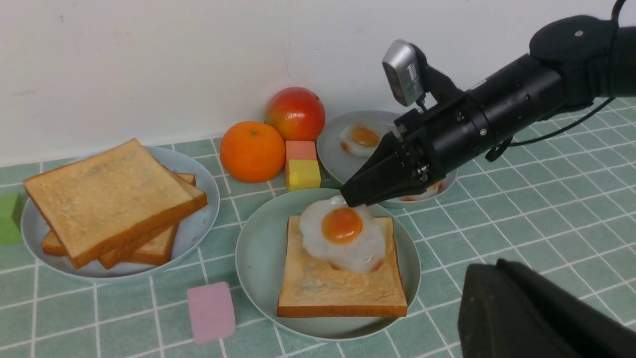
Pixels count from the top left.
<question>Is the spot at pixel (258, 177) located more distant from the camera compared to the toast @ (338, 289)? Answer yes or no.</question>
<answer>yes</answer>
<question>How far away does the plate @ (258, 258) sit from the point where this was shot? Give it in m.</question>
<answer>about 0.472 meters</answer>
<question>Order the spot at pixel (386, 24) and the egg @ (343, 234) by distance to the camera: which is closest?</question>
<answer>the egg @ (343, 234)</answer>
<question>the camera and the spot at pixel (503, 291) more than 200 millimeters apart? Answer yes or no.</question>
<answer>no</answer>
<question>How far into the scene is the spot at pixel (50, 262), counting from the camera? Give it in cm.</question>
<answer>about 41.0 centimeters</answer>
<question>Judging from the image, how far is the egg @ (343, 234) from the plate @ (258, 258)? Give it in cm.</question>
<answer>about 10.5 centimeters</answer>
